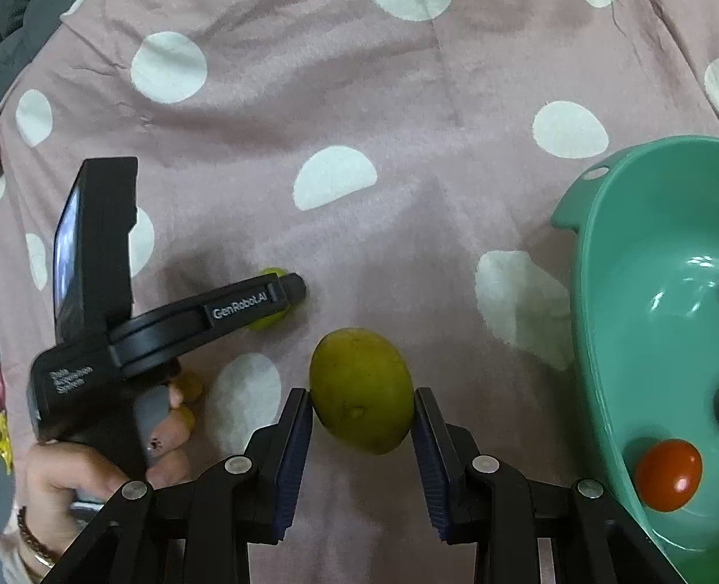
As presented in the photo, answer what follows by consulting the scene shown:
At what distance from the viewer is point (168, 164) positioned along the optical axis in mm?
276

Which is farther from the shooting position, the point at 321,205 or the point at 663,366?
the point at 321,205

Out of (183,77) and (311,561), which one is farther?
(183,77)

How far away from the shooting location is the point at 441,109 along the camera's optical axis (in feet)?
0.85

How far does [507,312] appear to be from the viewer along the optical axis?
0.15 meters

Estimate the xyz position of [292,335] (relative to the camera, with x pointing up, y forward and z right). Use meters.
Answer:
(-0.029, 0.232, -0.045)

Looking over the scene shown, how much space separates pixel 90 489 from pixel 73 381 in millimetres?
55

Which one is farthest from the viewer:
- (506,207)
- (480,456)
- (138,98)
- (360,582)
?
(138,98)

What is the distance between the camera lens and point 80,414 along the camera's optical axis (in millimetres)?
91

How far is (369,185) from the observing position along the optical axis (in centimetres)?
26.8

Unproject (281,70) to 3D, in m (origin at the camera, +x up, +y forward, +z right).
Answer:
(0.170, 0.231, -0.060)

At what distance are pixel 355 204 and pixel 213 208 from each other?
127 mm

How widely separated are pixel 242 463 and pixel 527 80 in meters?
0.33

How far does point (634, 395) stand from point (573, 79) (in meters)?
0.27

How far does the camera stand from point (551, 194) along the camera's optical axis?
8.42 inches

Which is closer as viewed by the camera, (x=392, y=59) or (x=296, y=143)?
(x=392, y=59)

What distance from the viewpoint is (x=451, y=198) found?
0.20m

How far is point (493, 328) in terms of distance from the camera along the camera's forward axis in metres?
0.15

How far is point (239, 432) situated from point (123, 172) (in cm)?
16.6

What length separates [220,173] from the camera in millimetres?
284

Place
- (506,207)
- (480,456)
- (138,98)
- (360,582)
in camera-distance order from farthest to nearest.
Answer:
(138,98) → (506,207) → (360,582) → (480,456)

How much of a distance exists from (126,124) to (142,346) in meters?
0.26

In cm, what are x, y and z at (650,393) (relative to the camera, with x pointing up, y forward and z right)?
(-4.6, 12.1, 13.6)
